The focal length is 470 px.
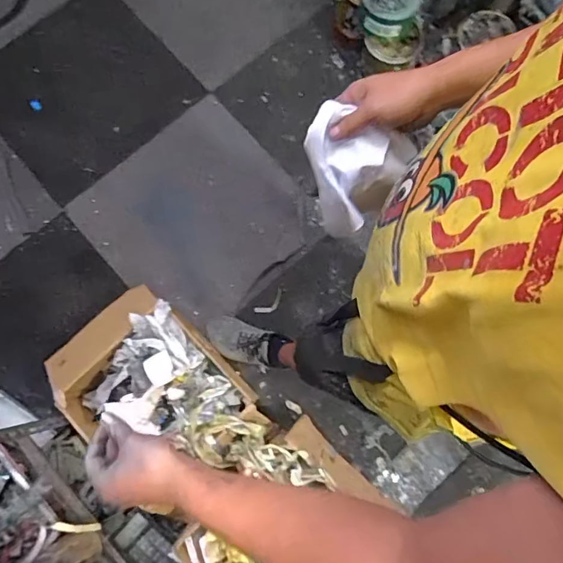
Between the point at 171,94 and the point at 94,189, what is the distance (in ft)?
1.41

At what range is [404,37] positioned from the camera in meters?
1.33

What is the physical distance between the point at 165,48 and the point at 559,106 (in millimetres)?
1597

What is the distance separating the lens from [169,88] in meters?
1.62

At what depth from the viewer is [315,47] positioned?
5.199ft

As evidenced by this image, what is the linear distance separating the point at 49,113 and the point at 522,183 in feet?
5.21

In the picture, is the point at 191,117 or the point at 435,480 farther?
the point at 191,117

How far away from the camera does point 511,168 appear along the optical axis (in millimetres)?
306

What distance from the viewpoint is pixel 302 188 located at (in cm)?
146.6

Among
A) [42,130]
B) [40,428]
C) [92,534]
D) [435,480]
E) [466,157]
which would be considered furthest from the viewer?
[42,130]

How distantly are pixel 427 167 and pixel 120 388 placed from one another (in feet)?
3.04

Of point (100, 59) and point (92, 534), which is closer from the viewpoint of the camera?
point (92, 534)

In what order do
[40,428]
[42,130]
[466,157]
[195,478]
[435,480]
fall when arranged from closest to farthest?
[466,157] < [195,478] < [40,428] < [435,480] < [42,130]

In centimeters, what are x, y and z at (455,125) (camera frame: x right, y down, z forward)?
(14.3, -12.8, 38.8)

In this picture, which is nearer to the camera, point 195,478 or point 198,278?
point 195,478

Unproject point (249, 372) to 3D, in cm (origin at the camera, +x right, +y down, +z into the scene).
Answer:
(-9.6, 26.9, 139.8)

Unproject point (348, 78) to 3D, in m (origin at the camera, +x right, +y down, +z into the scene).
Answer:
(0.224, -0.675, 1.570)

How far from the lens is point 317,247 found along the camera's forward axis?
1434mm

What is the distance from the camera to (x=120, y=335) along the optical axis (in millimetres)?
1205

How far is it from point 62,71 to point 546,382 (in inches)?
67.40

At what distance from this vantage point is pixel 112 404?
1.09m

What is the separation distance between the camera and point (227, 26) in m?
1.65

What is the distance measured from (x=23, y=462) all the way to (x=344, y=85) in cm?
138.2
